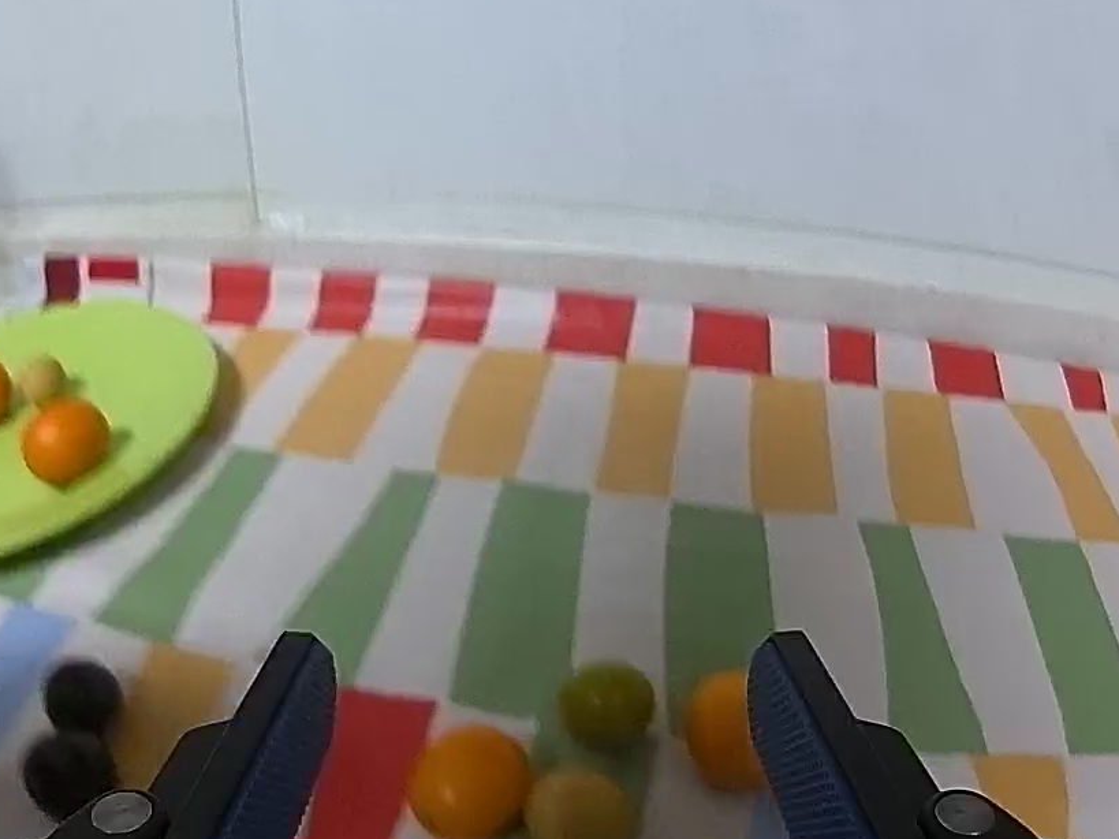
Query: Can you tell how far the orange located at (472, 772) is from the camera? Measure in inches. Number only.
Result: 8.1
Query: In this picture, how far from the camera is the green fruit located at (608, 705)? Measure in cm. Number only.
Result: 23.2
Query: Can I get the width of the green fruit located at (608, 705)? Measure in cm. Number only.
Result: 2.8
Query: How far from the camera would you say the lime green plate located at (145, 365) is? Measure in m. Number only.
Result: 0.400
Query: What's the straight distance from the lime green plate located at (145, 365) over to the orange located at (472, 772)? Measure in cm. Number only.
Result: 29.4
